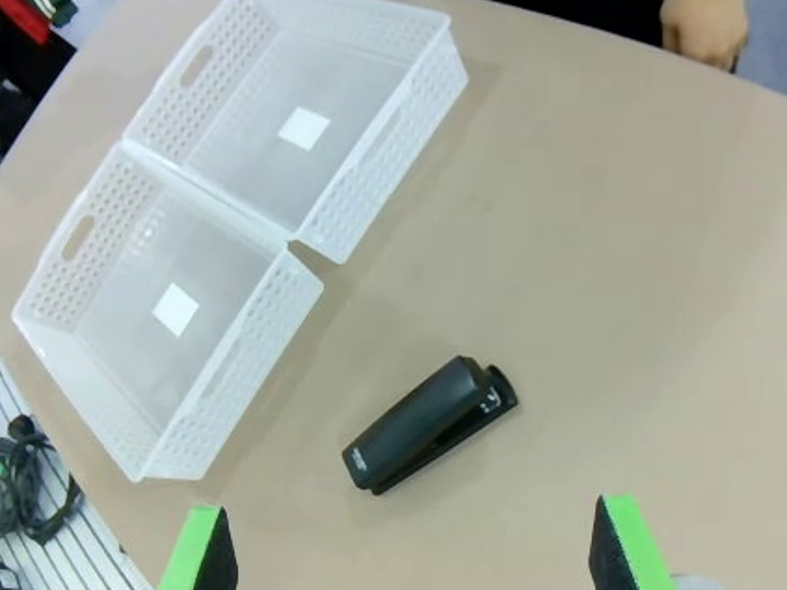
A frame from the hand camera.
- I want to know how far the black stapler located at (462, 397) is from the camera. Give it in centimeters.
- I'd say 41.6 centimeters.
